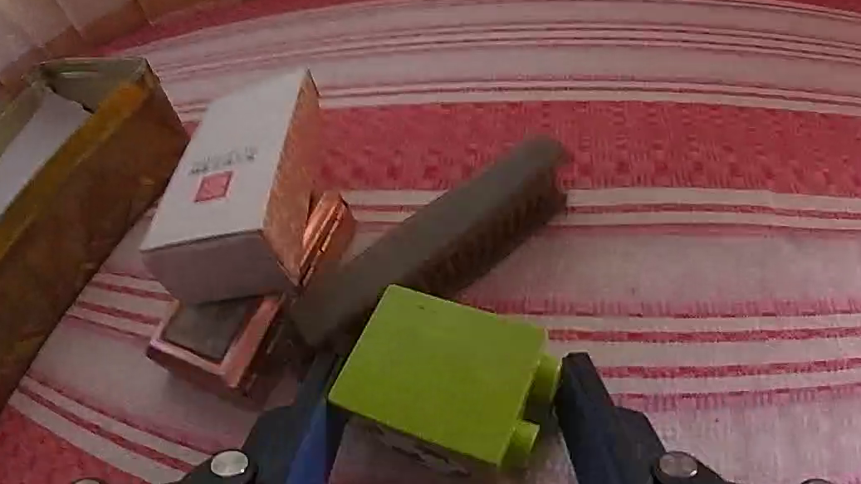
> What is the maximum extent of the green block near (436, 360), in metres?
I make the green block near (436, 360) about 0.044 metres.
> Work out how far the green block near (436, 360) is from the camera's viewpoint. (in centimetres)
About 10.4 centimetres from the camera.
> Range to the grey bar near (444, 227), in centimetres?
The camera is 13.3 centimetres from the grey bar near (444, 227).
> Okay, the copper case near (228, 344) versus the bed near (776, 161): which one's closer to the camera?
The copper case is nearer the lens.
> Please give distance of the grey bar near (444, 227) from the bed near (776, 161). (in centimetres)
~12.9 centimetres
